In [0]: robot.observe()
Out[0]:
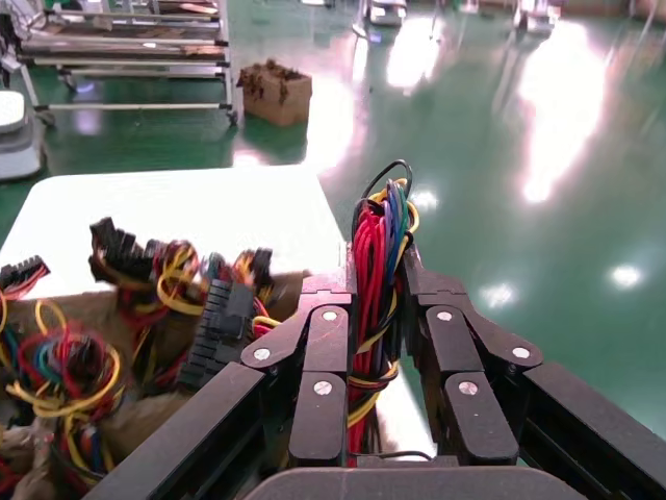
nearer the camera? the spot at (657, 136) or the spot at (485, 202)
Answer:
spot at (485, 202)
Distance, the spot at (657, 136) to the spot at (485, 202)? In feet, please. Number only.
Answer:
6.6
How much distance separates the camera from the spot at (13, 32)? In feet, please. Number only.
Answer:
6.9
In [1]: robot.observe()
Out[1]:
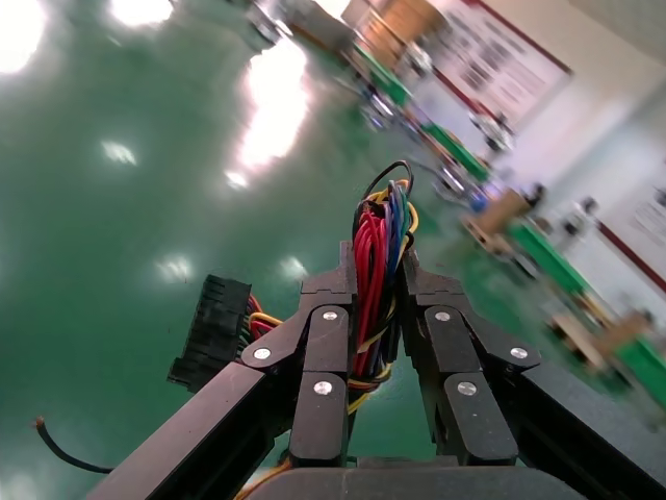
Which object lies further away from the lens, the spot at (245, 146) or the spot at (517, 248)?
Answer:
spot at (517, 248)
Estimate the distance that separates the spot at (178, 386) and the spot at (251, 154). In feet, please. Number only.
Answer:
7.1
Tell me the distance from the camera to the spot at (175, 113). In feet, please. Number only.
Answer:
10.4
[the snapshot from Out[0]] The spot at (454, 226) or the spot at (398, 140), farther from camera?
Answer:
spot at (398, 140)
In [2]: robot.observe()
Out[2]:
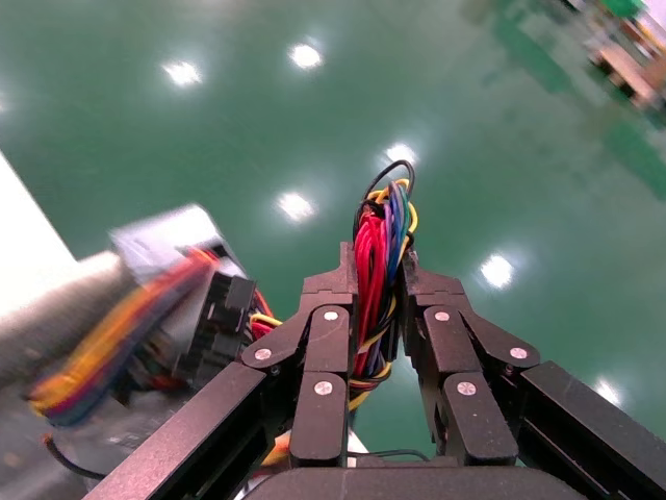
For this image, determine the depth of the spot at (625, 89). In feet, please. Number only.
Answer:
16.1
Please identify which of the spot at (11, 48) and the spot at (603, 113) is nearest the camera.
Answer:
spot at (11, 48)
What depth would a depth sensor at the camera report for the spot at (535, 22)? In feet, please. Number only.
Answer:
15.6
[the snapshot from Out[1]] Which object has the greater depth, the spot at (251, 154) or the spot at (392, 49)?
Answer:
spot at (392, 49)
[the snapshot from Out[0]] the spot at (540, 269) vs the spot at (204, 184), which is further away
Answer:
spot at (540, 269)
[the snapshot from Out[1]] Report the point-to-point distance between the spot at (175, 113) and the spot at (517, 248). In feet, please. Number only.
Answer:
16.2
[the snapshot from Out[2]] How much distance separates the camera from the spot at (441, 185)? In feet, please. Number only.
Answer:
7.5
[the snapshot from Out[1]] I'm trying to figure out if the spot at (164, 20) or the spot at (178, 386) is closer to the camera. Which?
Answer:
spot at (178, 386)
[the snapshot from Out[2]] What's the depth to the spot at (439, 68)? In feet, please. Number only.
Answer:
9.8
